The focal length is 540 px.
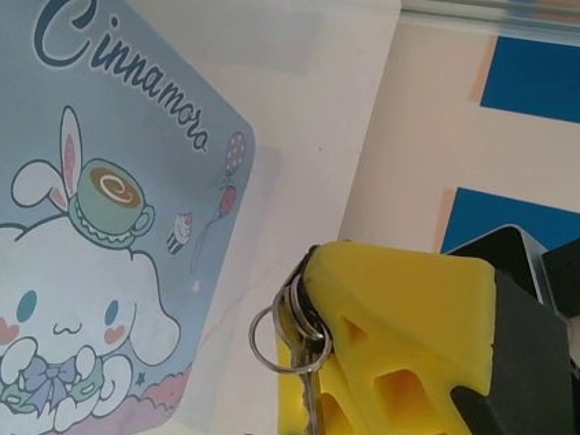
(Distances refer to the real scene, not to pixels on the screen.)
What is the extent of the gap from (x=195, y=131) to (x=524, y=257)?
12.0 centimetres

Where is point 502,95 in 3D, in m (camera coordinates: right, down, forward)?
(0.279, -0.160, 0.707)

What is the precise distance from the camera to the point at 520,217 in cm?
67.3

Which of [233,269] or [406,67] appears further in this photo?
[406,67]

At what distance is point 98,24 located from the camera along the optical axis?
13.9 centimetres

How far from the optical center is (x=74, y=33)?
0.435ft

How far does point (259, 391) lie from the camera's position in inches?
21.40

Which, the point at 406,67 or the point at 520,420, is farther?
the point at 406,67

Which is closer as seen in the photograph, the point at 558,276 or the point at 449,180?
the point at 558,276

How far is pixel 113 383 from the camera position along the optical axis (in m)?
0.18

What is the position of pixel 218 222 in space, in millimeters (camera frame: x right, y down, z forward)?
(-29, 3, 220)

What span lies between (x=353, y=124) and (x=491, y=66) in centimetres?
22.9

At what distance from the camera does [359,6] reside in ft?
1.85

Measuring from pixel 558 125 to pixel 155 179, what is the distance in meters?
0.64

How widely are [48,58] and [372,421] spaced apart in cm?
10.7

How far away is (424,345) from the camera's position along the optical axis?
0.302 ft

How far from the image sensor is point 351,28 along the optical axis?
1.814ft
